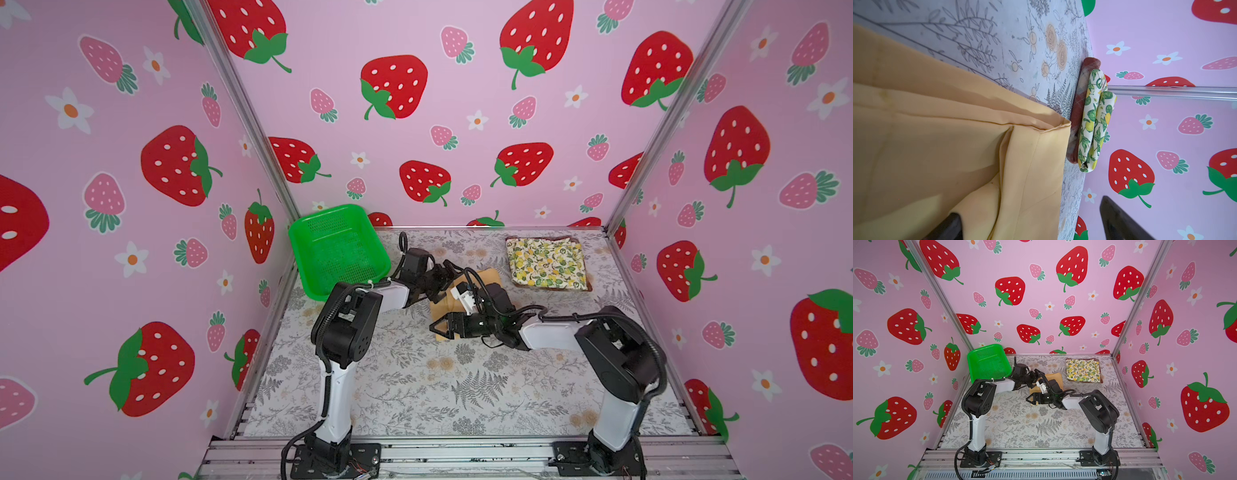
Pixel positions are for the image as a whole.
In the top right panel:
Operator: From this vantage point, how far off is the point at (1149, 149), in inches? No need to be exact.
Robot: 22 inches
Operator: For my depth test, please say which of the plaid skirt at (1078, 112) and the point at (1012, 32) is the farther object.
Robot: the plaid skirt at (1078, 112)
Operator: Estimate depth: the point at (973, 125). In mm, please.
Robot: 96 millimeters
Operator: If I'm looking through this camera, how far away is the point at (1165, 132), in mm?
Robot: 538 millimeters
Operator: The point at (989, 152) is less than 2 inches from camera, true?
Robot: no
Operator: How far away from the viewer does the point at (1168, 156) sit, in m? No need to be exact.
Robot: 0.52 meters
